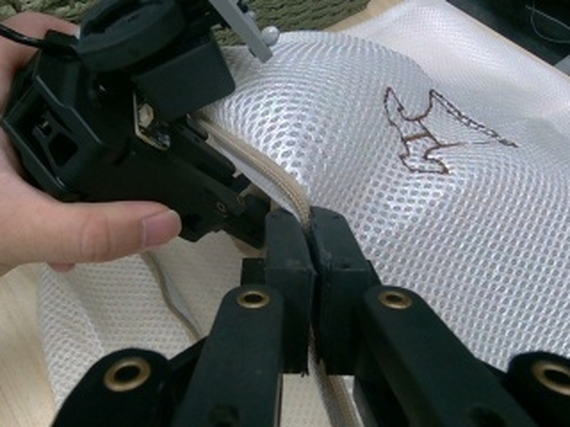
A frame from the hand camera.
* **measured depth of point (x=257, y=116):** 145 mm
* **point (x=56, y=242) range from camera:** 120 mm
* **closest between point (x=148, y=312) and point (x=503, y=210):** point (x=503, y=210)
